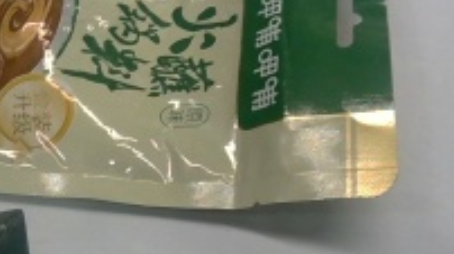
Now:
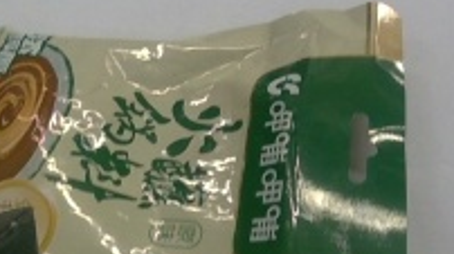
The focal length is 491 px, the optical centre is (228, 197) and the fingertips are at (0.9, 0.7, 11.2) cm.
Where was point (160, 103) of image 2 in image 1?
[160, 10]
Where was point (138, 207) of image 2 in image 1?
[148, 96]
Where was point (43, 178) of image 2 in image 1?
[58, 72]
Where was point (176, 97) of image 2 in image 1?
[175, 5]
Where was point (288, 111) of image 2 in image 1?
out of view
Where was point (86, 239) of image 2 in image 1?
[102, 122]
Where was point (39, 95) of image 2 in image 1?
[46, 2]
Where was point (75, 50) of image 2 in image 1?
out of view
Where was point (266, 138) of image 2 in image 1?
[260, 24]
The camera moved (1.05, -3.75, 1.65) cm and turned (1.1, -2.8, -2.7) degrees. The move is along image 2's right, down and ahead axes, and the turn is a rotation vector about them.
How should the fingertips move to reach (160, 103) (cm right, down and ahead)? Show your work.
Same point in image 1: (160, 10)
Lens distortion: small
Corrected for the turn = (160, 10) rotated by (-1.1, 2.8, 2.7) degrees = (193, 19)
Shift in y = 19 - 103 = -84 px
Pixels from centre = 19 - 197 = -178 px
Depth = (focal length * move down - pixels from centre * move ahead) / shift = (491 * (-3.75) - (-178) * 1.65) / (-84) = (-1841.25 - (-293.7)) / (-84) = -1547.55 / (-84) = 18.4 cm
Right of the camera = (x - centre x) * depth / focal length = (160 - 228) * 18.4 / 491 = -2.5 cm
Down from the camera = (y - centre y) * depth / focal length = (103 - 197) * 18.4 / 491 = -3.5 cm
From the fingertips = (right, down, depth) - fingertips = (-2.5, -3.5, 18.4) - (0.9, 0.7, 11.2) = (-3.4, -4.2, 7.2) cm
Between the fingers? no
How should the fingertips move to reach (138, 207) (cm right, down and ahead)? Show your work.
Same point in image 1: (148, 96)
Lens distortion: small
Corrected for the turn = (148, 96) rotated by (-1.1, 2.8, 2.7) degrees = (177, 103)
Shift in y = 103 - 207 = -104 px
Pixels from centre = 103 - 197 = -94 px
Depth = (focal length * move down - pixels from centre * move ahead) / shift = (491 * (-3.75) - (-94) * 1.65) / (-104) = (-1841.25 - (-155.1)) / (-104) = -1686.15 / (-104) = 16.2 cm
Right of the camera = (x - centre x) * depth / focal length = (138 - 228) * 16.2 / 491 = -3.0 cm
Down from the camera = (y - centre y) * depth / focal length = (207 - 197) * 16.2 / 491 = 0.3 cm
From the fingertips = (right, down, depth) - fingertips = (-3.0, 0.3, 16.2) - (0.9, 0.7, 11.2) = (-3.9, -0.4, 5.0) cm
Between the fingers? no
